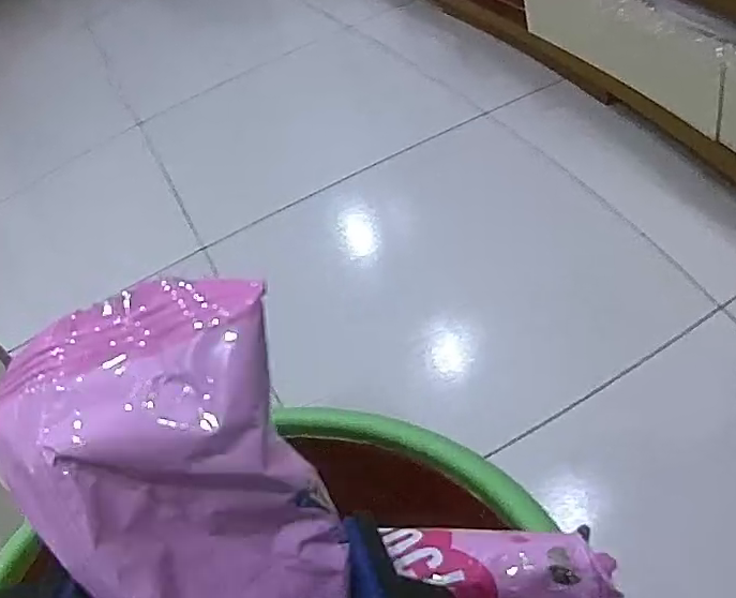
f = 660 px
- Point to a pink plastic bag, then give the depth in millimetres.
- [163, 464], 86 millimeters
- Depth-wise, how much farther is the spot at [514, 0] than the spot at [375, 592]?
- 1176 millimeters
